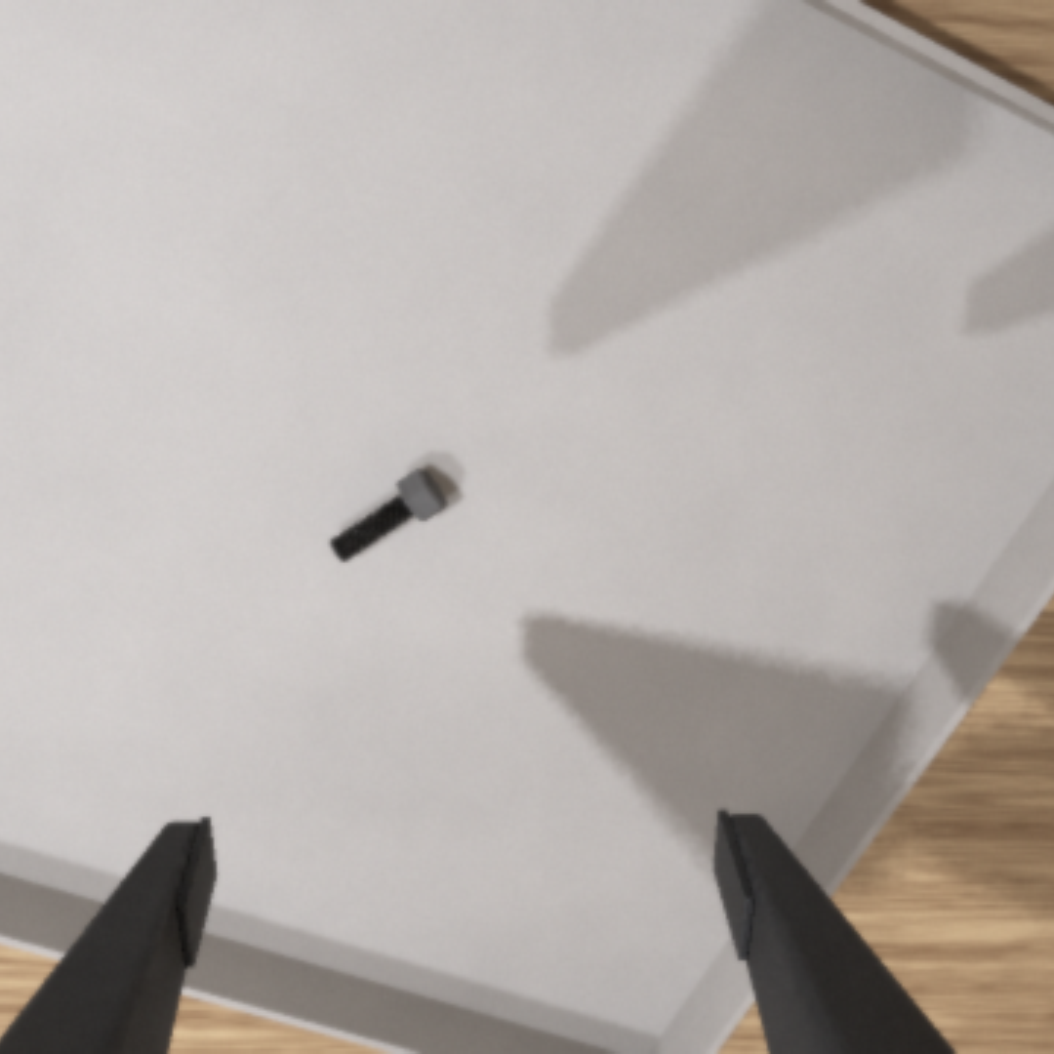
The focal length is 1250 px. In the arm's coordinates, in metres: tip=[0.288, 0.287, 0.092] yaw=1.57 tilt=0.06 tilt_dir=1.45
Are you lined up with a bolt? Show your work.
Bolt: at (393, 513)
Spot straight below the gripper: (432, 520)
Gap right in the picture ≈ -0.008 m
Gap up in the picture ≈ 0.005 m
Picture right, in the arm's axes = (cos(yaw), sin(yaw)) = (cos(1.57), sin(1.57)) = (0.001, 1.000)
Picture up, in the arm's axes = (-sin(yaw), cos(yaw)) = (-1.000, 0.001)
Move = gap right × picture right + gap up × picture up = -0.008 × (0.001, 1.000) + 0.005 × (-1.000, 0.001) = (-0.005, -0.008) m
Goal = tip + move = (0.288, 0.287) + (-0.005, -0.008) = (0.283, 0.279) m
Distance to move = √((-0.005)² + (-0.008)²) = 0.009 m
Lined up (within 0.02 m)? 0.009 < 0.02, so yes
